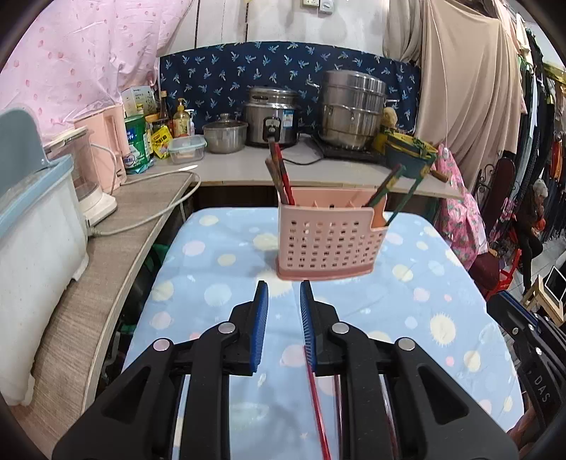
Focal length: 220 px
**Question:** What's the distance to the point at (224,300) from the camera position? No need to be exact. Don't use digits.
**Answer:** thirty-three centimetres

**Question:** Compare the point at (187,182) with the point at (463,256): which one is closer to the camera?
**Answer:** the point at (187,182)

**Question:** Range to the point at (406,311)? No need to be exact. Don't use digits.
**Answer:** thirty-one centimetres

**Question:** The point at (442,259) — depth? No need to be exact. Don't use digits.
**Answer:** forty-two centimetres

